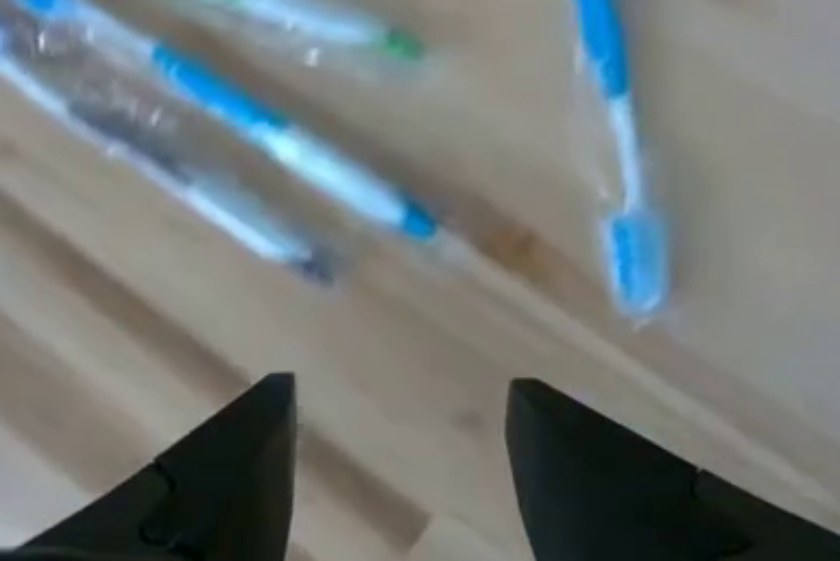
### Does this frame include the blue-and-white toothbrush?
yes

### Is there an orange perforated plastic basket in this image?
no

